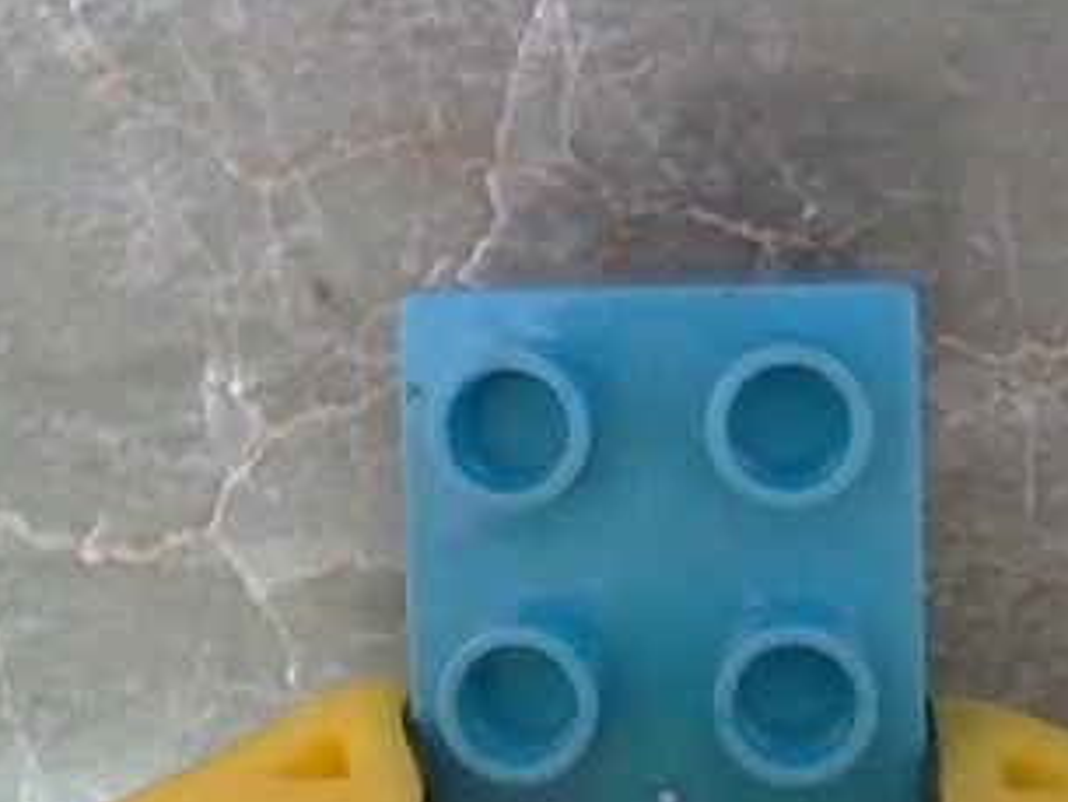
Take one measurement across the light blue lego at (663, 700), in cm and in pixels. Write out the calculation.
Real span ≈ 3.1 cm
Edges: (415, 708), (922, 693)
Span in pixels = sqrt((922 - 415)^2 + (708 - 693)^2) = 507 px
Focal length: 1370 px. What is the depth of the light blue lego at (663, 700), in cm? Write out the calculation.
Depth = focal length * real span / span in pixels = 1370 * 3.1 / 507 = 8.4 cm
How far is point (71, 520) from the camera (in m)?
0.104
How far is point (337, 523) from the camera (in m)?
0.103
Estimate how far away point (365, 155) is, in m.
0.102
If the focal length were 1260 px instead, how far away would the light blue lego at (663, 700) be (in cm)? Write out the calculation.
Depth = focal length * real span / span in pixels = 1260 * 3.1 / 507 = 7.7 cm
